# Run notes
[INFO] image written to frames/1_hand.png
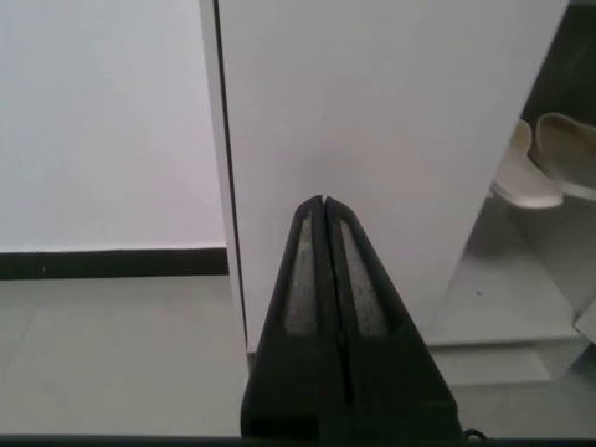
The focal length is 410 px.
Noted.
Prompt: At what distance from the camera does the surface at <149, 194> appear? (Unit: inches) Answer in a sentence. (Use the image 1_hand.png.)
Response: Its depth is about 24.3 inches.

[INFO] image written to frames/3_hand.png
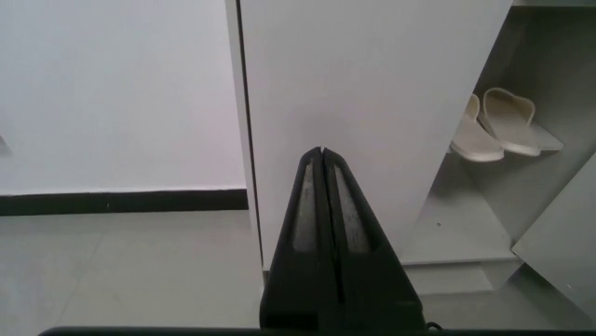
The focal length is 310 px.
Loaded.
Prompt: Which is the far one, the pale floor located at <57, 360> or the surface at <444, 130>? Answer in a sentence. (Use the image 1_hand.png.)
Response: The pale floor located at <57, 360> is deeper.

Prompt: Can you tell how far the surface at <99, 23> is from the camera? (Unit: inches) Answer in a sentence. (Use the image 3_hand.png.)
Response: That's 17.9 inches.

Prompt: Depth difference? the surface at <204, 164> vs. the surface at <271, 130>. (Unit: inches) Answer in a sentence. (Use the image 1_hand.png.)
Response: The surface at <204, 164> is farther by 12.0 inches.

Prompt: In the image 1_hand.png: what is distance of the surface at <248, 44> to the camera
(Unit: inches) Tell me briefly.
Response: 9.7 inches or so.

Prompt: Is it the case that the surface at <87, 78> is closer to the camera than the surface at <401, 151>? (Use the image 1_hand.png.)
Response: No

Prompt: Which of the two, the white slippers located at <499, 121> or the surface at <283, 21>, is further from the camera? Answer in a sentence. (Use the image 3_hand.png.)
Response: The farther one is the white slippers located at <499, 121>.

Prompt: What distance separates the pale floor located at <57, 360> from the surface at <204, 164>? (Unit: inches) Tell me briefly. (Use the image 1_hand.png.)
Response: Estimated: 14.6 inches.

